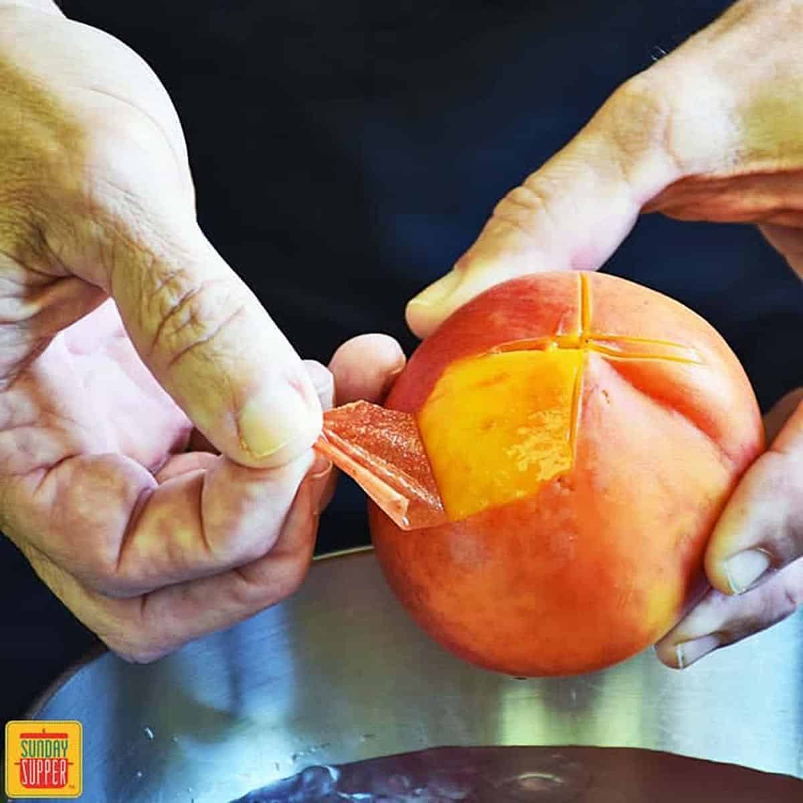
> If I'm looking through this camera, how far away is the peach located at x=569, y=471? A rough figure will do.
Approximately 15 inches.
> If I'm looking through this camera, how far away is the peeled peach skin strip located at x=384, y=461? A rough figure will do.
Approximately 15 inches.
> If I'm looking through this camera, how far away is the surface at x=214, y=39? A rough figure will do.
Approximately 22 inches.
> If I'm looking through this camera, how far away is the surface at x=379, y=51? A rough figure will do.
Approximately 22 inches.
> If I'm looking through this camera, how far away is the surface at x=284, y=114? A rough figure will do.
Approximately 22 inches.
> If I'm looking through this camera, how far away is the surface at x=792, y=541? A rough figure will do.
Approximately 16 inches.
